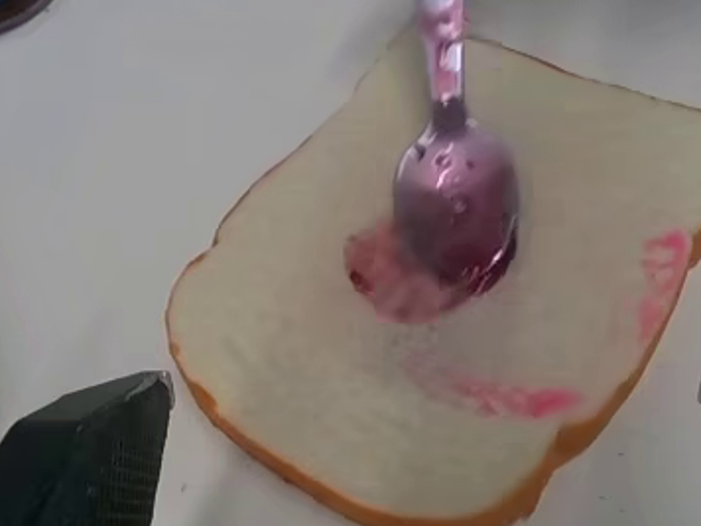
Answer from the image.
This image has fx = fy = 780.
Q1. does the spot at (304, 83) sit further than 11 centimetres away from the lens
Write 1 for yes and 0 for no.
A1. 1

